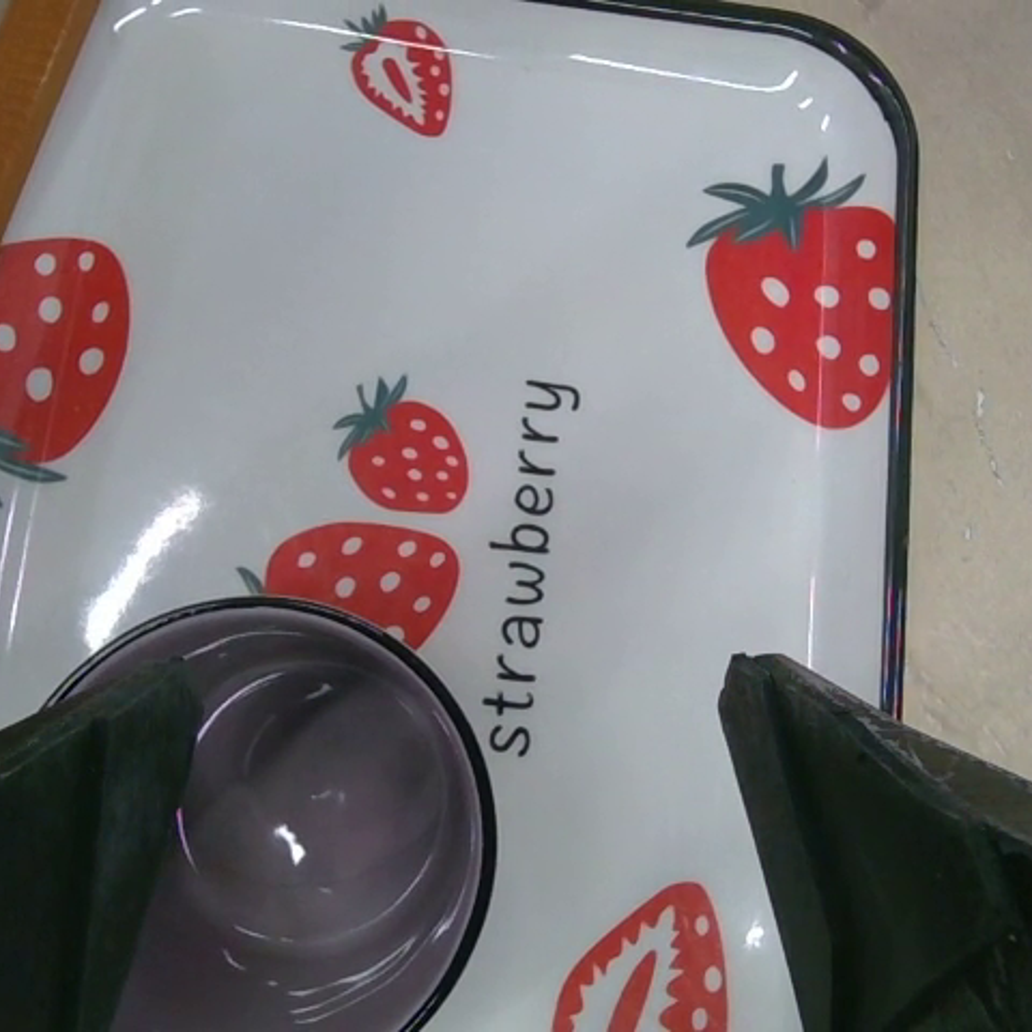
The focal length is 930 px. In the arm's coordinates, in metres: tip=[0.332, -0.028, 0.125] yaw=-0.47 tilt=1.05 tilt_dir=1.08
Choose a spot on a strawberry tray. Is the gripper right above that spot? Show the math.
Strawberry tray: pixel (439, 353)
Going straight down, the gripper lands at: (469, 701)
Offset right in the picture ≈ -0.010 m
Offset up in the picture ≈ 0.100 m
Picture right, in the arm's axes = (cos(yaw), sin(yaw)) = (cos(-0.47), sin(-0.47)) = (0.892, -0.453)
Picture up, in the arm's axes = (-sin(yaw), cos(yaw)) = (0.453, 0.892)
Move = offset right * picture right + offset up * picture up = -0.010 * (0.892, -0.453) + 0.100 * (0.453, 0.892) = (0.036, 0.094) m
Goal = tip + move = (0.332, -0.028) + (0.036, 0.094) = (0.368, 0.066) m
Length of the move = sqrt(0.036^2 + 0.094^2) = 0.101 m
Lined up (within 0.02 m)? 0.101 >= 0.02, so no
